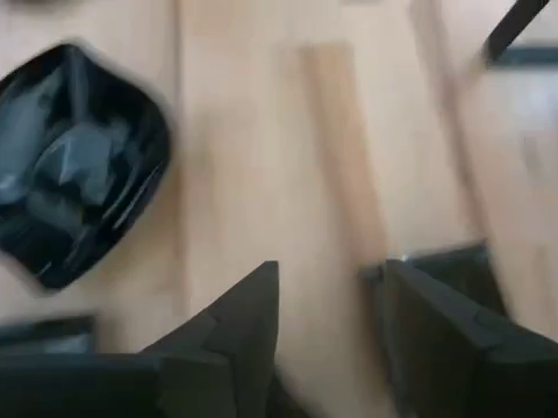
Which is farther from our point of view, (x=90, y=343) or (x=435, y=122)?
(x=435, y=122)

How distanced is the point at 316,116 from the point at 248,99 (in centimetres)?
3.6

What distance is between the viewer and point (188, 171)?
0.180 metres

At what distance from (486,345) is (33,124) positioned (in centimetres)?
17.1

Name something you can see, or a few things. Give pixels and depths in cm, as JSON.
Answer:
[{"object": "rounded plate", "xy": [47, 163], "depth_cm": 15.2}, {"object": "rack", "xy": [460, 276], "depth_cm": 16.1}]

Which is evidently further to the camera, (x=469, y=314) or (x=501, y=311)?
(x=501, y=311)

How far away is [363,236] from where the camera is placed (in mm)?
175

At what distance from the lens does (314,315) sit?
0.163 metres

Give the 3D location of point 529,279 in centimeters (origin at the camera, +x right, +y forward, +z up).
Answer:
(12.0, 17.2, -3.4)

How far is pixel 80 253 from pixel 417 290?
4.85 inches

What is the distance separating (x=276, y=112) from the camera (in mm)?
192

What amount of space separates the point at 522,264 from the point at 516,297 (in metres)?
0.017

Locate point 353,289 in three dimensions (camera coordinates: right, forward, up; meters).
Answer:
(0.034, 0.167, -0.036)

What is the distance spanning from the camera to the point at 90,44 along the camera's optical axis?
0.649ft

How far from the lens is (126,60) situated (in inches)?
7.71

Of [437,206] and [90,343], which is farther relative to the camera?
[437,206]

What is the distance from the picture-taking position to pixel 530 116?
200 millimetres

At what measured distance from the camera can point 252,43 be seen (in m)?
0.204
